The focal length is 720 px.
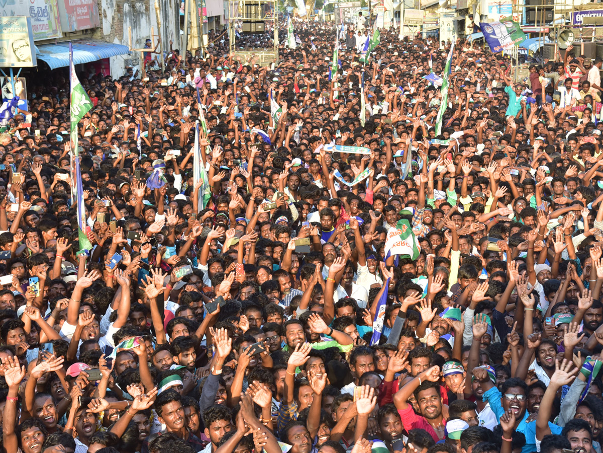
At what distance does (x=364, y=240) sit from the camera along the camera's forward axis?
732 cm

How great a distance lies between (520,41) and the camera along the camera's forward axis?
16.7m

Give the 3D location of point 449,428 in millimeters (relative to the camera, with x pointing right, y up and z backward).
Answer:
(895, -1217, -4324)

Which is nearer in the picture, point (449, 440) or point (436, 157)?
point (449, 440)

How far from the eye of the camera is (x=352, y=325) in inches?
217

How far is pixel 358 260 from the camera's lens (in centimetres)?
705

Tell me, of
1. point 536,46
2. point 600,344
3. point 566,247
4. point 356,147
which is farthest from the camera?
point 536,46

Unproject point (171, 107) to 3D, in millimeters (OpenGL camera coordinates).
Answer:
(-2814, 2574, -15531)

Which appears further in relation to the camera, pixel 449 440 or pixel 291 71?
pixel 291 71

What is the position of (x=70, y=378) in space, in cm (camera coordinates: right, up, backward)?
(-159, -104, -494)

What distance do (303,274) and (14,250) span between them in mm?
3050

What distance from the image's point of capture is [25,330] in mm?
5512

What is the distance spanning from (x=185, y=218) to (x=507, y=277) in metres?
3.82

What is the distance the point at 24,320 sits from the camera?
217 inches

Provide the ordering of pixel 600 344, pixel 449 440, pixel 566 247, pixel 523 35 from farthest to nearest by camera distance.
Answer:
pixel 523 35 > pixel 566 247 > pixel 600 344 > pixel 449 440

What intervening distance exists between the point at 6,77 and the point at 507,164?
11.0 metres

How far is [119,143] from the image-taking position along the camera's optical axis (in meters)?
11.7

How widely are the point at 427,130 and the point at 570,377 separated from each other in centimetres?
965

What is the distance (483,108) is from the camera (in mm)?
15578

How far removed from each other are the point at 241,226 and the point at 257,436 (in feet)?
14.4

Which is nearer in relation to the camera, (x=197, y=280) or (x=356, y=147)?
(x=197, y=280)

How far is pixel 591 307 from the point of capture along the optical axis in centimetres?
553

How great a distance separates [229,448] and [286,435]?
15.7 inches
